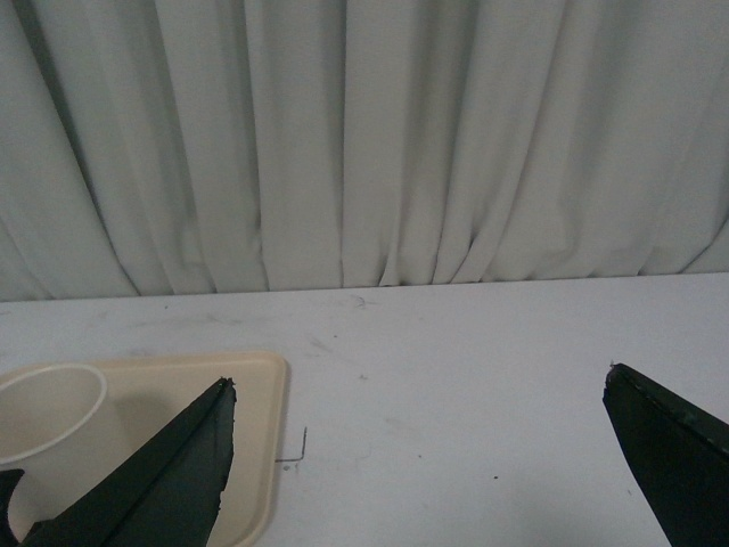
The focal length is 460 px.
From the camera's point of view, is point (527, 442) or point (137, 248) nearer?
point (527, 442)

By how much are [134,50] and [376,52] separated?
0.755 ft

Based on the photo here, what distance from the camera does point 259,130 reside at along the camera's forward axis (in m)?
0.477

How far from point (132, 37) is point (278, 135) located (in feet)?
0.519

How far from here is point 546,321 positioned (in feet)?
1.812

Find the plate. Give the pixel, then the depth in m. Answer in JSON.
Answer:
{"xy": [251, 455], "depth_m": 0.392}

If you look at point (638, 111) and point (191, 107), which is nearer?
point (191, 107)

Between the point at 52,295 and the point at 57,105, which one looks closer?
the point at 57,105

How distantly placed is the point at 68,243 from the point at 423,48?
0.465 m

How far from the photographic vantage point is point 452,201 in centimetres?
53.9

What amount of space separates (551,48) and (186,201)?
423 mm

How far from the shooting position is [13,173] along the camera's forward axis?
0.480 meters

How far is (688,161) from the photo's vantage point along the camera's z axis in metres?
0.530

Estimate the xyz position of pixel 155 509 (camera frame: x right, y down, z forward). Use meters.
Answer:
(-0.032, 0.035, 0.068)

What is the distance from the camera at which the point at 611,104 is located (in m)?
0.491

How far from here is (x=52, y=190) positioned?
0.498 m

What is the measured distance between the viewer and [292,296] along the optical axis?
1.986ft

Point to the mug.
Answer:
[44, 433]

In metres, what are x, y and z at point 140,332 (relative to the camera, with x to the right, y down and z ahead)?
(-0.271, 0.064, 0.545)
